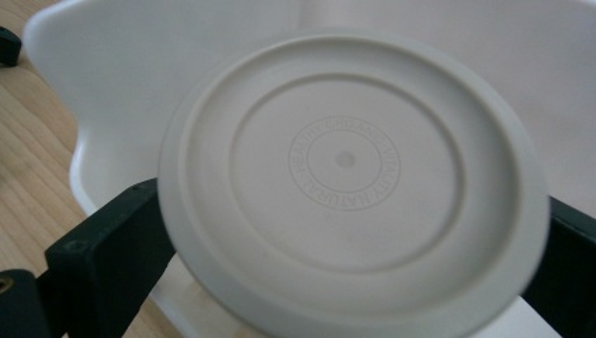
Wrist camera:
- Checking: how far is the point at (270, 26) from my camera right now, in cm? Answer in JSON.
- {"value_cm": 14.9}
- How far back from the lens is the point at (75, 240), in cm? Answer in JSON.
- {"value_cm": 6.1}
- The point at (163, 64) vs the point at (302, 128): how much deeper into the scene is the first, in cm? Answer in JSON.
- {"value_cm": 4.7}
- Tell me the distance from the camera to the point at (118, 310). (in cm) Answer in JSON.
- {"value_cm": 6.7}
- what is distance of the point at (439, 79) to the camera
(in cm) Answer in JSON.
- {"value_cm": 7.7}
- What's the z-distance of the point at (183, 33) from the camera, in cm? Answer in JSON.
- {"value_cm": 12.0}
